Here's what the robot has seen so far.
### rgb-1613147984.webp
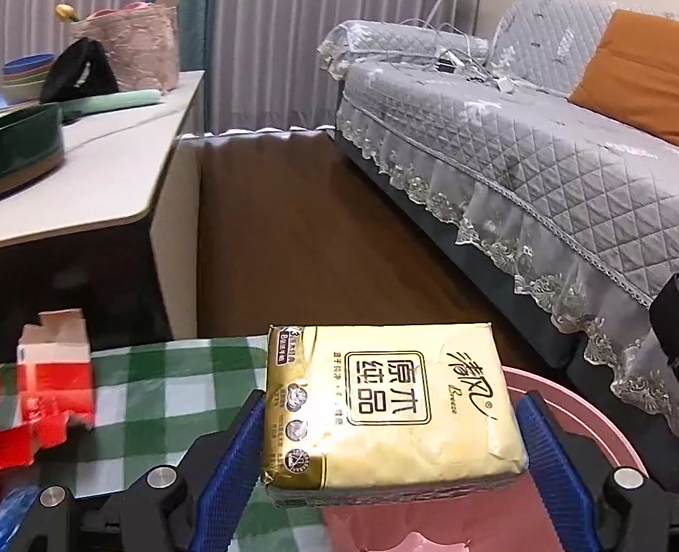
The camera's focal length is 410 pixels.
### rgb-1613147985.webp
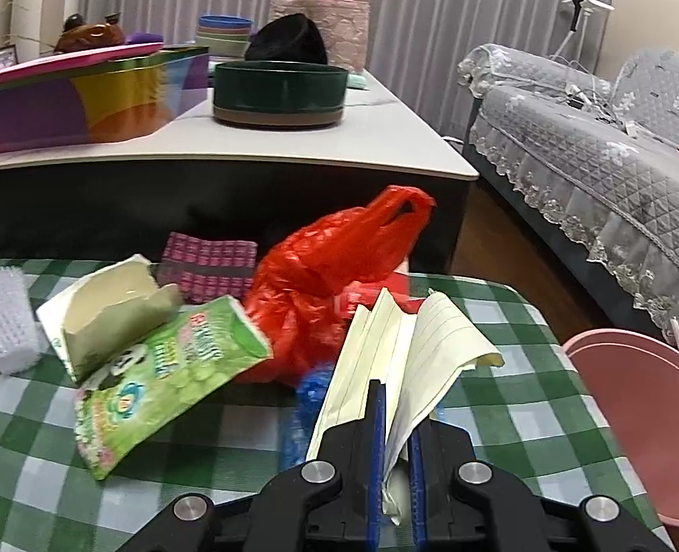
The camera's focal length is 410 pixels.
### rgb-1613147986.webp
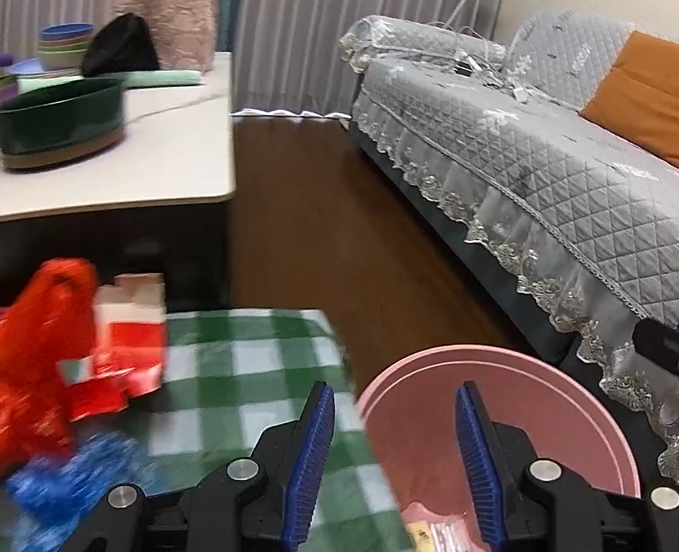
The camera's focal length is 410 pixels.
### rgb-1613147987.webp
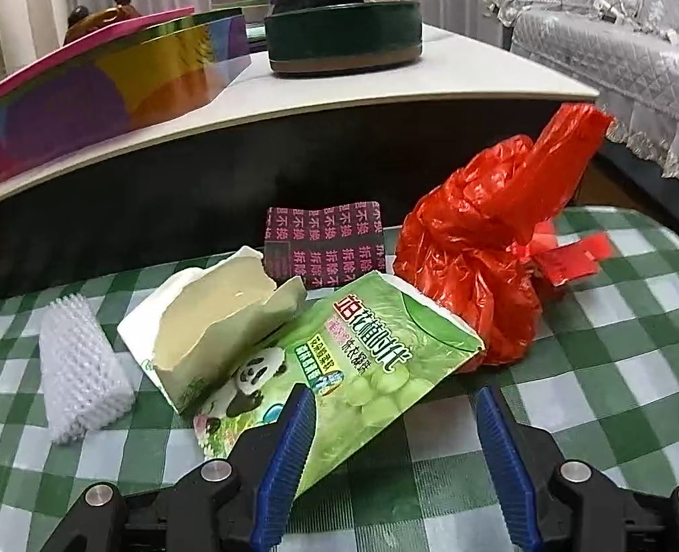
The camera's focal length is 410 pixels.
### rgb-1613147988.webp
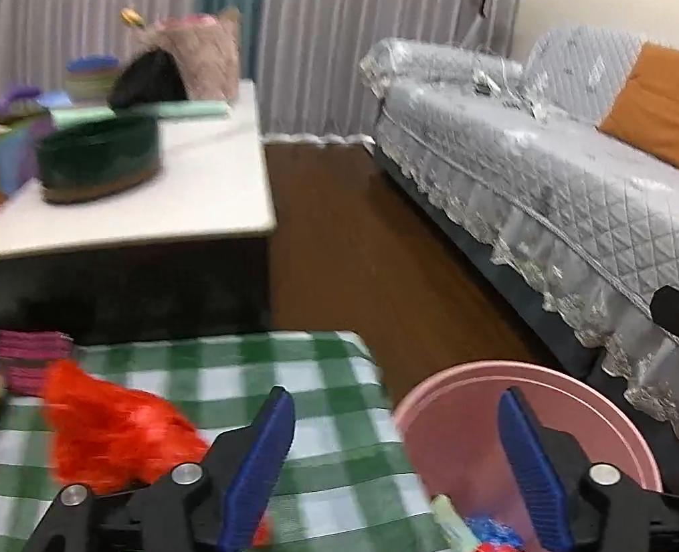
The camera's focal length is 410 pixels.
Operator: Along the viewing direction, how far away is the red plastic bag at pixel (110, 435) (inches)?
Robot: It's 7.3 inches away.
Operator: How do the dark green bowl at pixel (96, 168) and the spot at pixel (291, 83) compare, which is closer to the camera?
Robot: That would be the dark green bowl at pixel (96, 168).
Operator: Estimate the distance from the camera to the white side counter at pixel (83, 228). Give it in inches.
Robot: I'd estimate 11.2 inches.
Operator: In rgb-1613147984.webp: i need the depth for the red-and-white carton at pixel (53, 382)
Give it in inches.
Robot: 8.2 inches.
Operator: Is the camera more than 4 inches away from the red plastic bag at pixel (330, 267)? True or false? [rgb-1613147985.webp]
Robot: true
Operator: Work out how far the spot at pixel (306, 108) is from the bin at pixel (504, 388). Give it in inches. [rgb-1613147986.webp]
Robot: roughly 80.5 inches
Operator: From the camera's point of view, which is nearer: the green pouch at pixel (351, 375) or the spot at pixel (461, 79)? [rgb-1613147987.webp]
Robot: The green pouch at pixel (351, 375) sits closer.
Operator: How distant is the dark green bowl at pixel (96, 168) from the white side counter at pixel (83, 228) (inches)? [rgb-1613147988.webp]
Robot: Approximately 2.8 inches.
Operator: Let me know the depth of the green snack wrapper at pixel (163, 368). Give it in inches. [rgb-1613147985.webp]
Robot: That's 7.9 inches.
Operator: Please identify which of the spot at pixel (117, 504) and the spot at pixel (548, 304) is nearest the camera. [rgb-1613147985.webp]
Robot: The spot at pixel (117, 504) is closer.
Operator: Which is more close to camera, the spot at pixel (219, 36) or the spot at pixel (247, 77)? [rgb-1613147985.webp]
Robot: The spot at pixel (247, 77) is nearer the lens.
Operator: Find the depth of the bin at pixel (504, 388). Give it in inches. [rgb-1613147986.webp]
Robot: Depth: 14.6 inches.
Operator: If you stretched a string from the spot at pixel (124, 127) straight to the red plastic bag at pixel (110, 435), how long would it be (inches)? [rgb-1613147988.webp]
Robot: Roughly 13.7 inches in a straight line.
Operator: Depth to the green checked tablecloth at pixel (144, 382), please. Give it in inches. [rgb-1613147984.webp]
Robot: Around 9.5 inches.
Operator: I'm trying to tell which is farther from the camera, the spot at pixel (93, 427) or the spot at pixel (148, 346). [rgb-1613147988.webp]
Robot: Looks like the spot at pixel (148, 346).
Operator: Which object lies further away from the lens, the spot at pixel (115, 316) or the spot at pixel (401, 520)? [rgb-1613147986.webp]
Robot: The spot at pixel (115, 316), it's more distant.
